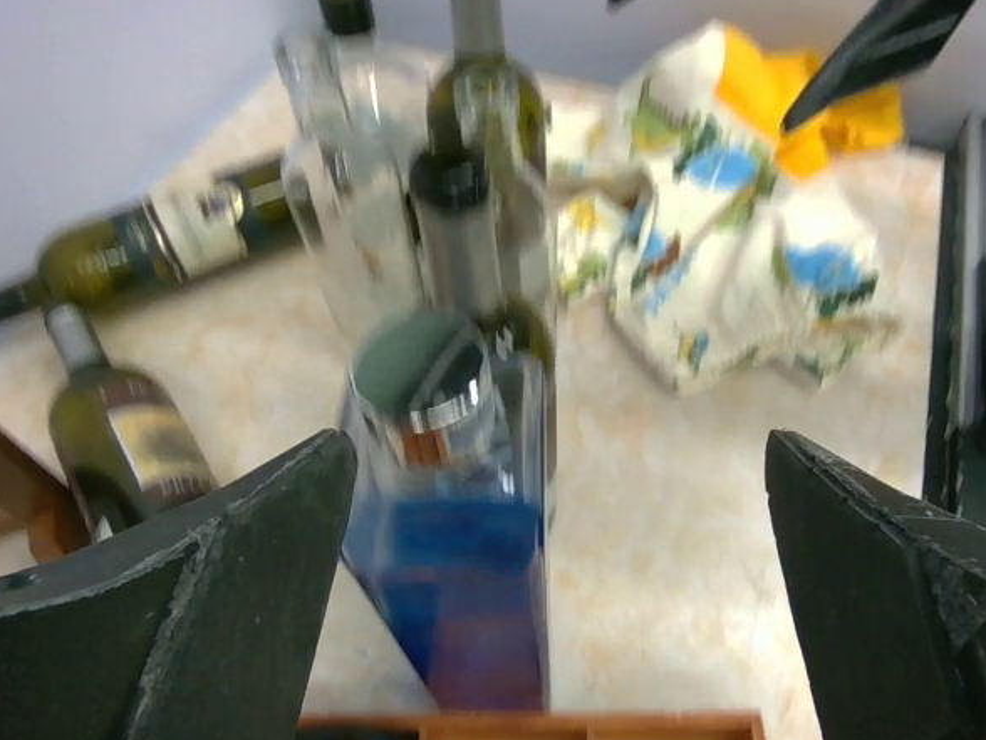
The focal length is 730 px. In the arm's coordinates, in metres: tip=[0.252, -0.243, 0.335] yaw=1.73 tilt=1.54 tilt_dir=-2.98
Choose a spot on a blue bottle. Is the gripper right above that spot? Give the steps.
Blue bottle: at (443, 411)
Where the gripper would land: (593, 734)
Error right in the picture ≈ -0.027 m
Error up in the picture ≈ 0.019 m
Picture right, in the arm's axes = (cos(yaw), sin(yaw)) = (cos(1.73), sin(1.73)) = (-0.159, 0.987)
Picture up, in the arm's axes = (-sin(yaw), cos(yaw)) = (-0.987, -0.159)
Move = error right · picture right + error up · picture up = -0.027 · (-0.159, 0.987) + 0.019 · (-0.987, -0.159) = (-0.014, -0.030) m
New position = tip + move = (0.252, -0.243) + (-0.014, -0.030) = (0.238, -0.273) m
Length of the move = √((-0.014)² + (-0.030)²) = 0.033 m
Lined up (within 0.02 m)? 0.033 ≥ 0.02, so no
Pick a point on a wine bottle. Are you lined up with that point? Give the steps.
Wine bottle: at (123, 440)
Where the gripper would land: (593, 734)
Error right in the picture ≈ -0.279 m
Error up in the picture ≈ 0.153 m
Picture right, in the arm's axes = (cos(yaw), sin(yaw)) = (cos(1.73), sin(1.73)) = (-0.159, 0.987)
Picture up, in the arm's axes = (-sin(yaw), cos(yaw)) = (-0.987, -0.159)
Move = error right · picture right + error up · picture up = -0.279 · (-0.159, 0.987) + 0.153 · (-0.987, -0.159) = (-0.107, -0.300) m
New position = tip + move = (0.252, -0.243) + (-0.107, -0.300) = (0.145, -0.543) m
Length of the move = √((-0.107)² + (-0.300)²) = 0.319 m
Lined up (within 0.02 m)? 0.319 ≥ 0.02, so no
